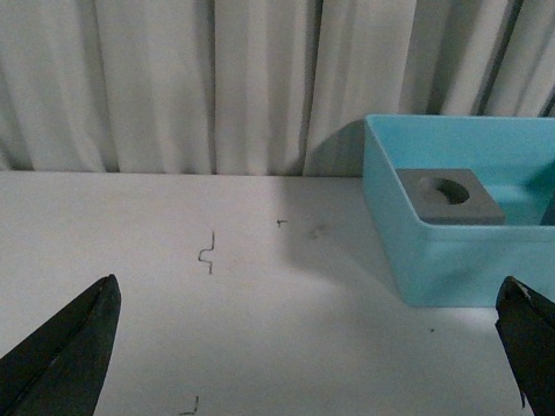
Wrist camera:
how far forward must the claw go to be level with the blue box at pixel [445, 265]
Report lengths in centimetres.
24.2 cm
Which way is the blue box at pixel [445, 265], left or right of the gripper jaws?
right
